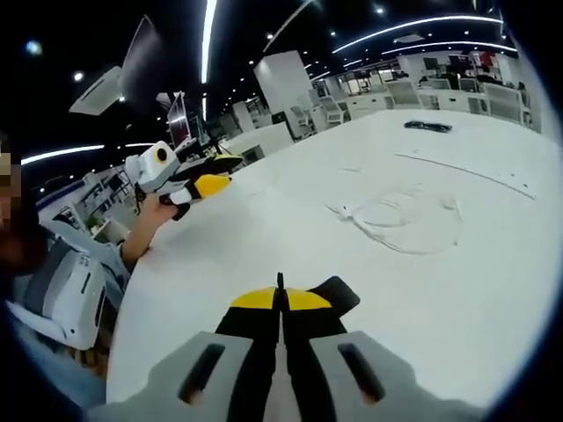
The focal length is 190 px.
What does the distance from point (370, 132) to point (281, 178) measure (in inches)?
12.65

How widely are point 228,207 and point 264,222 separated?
13.6 cm

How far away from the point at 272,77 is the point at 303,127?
152.9 centimetres

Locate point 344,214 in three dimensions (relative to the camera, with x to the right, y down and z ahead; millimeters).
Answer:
(71, 6, 198)

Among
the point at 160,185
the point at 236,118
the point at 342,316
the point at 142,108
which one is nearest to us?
the point at 342,316

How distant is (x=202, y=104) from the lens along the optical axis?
4.654 meters

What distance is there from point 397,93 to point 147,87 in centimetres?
451.4

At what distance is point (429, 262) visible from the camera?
109mm

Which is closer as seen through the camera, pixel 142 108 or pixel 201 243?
pixel 201 243

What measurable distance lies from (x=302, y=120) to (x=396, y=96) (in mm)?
2676

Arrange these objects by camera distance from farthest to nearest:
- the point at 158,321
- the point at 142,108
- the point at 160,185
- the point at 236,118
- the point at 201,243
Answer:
the point at 236,118 → the point at 142,108 → the point at 201,243 → the point at 160,185 → the point at 158,321

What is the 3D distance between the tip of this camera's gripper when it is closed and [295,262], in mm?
48

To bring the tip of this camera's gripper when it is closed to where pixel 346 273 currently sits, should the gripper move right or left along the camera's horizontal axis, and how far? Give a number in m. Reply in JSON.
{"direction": "right", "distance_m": 0.043}

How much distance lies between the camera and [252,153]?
7.071 ft

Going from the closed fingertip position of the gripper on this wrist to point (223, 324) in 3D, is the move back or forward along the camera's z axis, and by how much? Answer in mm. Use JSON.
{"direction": "back", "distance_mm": 58}

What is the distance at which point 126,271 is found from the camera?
0.992 ft

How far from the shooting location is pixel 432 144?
0.268 m

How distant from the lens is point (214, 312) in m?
0.151

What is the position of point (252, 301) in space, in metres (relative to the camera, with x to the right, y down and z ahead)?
(-0.015, 0.051, 0.091)

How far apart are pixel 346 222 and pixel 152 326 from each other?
0.854 ft

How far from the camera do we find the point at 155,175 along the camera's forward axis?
227 mm

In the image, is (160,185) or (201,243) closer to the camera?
(160,185)

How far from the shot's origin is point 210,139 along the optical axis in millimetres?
1508

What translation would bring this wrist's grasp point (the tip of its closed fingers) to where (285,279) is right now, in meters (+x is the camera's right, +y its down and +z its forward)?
(-0.007, 0.009, 0.033)

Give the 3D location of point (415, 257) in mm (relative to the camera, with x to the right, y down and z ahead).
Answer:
(111, 40, 120)

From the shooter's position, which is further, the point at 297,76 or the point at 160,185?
the point at 297,76

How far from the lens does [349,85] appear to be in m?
4.290
